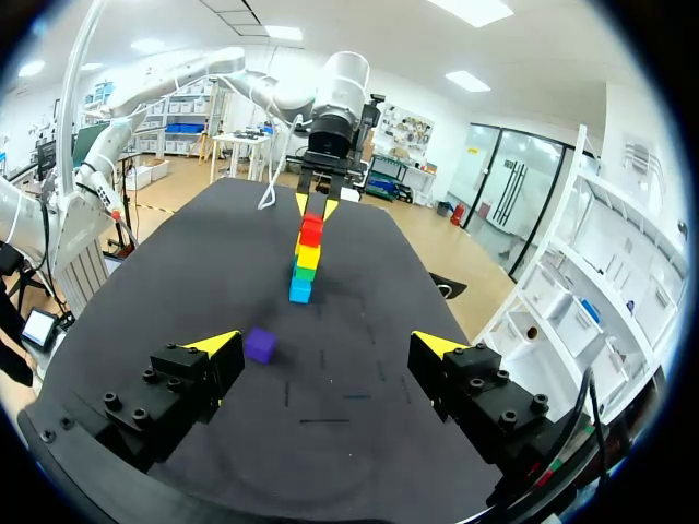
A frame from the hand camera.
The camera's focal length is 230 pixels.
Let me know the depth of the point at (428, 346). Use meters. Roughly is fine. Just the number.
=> 0.1
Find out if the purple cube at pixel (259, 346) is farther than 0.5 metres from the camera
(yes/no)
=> No
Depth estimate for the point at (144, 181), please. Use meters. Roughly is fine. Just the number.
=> 2.4
